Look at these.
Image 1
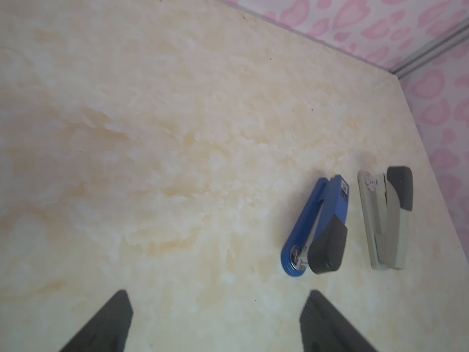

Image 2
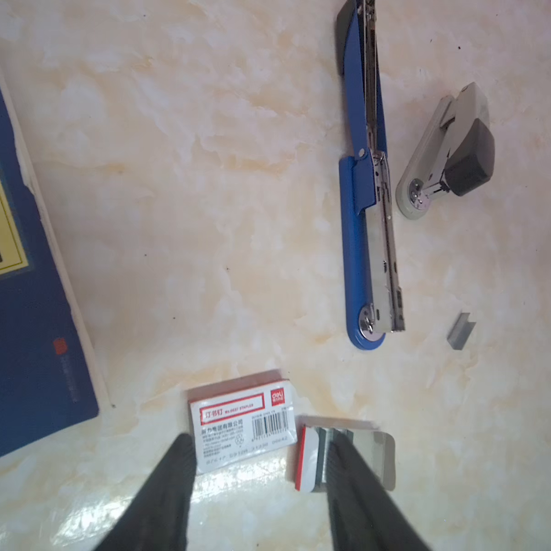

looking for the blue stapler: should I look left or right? right
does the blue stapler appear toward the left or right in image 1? right
